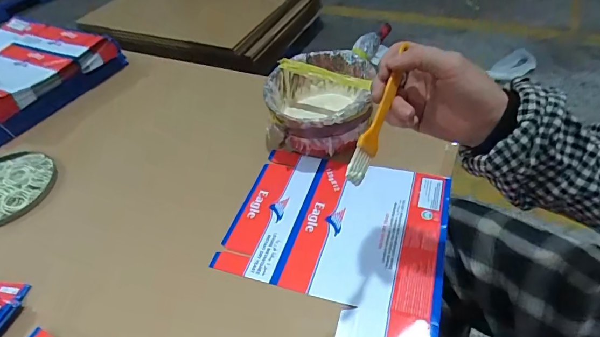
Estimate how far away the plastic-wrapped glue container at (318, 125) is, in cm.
64.4
